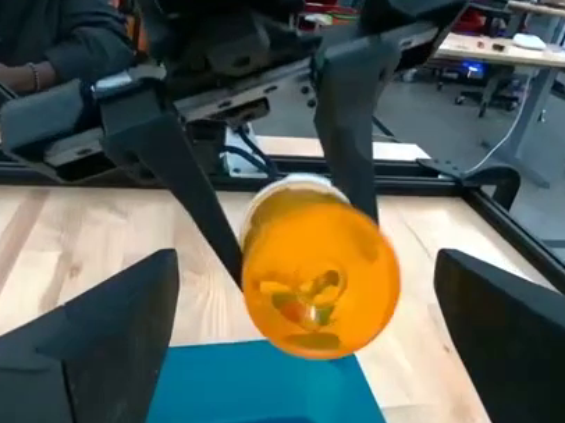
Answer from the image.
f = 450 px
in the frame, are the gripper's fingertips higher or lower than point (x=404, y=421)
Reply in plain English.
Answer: In the frame, the gripper's fingertips appear higher than point (x=404, y=421).
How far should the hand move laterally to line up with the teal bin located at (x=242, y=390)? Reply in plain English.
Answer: Approximately 0.023 meters left.
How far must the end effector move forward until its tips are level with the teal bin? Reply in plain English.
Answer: It's 0.124 meters.
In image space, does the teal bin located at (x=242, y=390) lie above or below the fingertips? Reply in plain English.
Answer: The teal bin located at (x=242, y=390) appears below the fingertips in the photo.
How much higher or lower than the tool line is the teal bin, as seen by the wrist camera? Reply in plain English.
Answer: 0.163 meters down.
